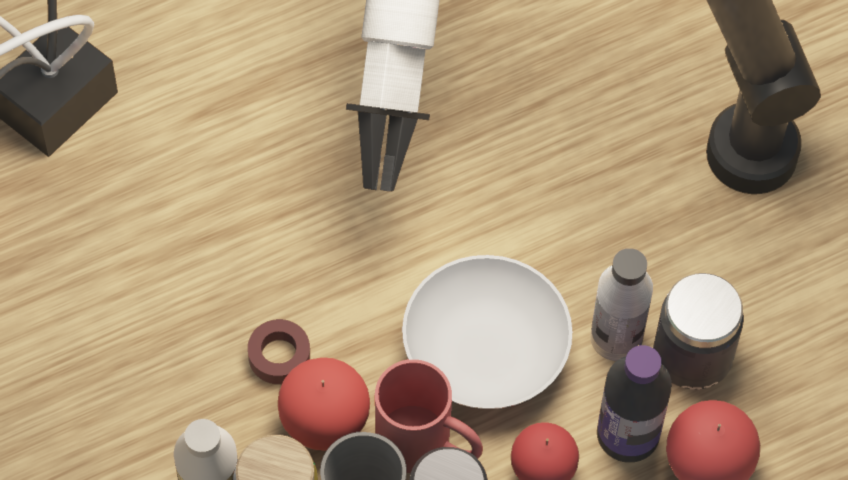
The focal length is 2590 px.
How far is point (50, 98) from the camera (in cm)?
239.9
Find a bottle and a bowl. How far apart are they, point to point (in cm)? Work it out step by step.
Bottle: at (634, 405), depth: about 220.6 cm
Bowl: at (489, 329), depth: about 236.0 cm
Gap across the image: about 13.4 cm
Depth gap = 236.0 - 220.6 = 15.4 cm
Total distance = sqrt(gap across the image^2 + depth gap^2) = sqrt(13.4^2 + 15.4^2) = 20.4 cm
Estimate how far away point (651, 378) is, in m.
2.183
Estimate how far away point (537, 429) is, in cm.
226.2
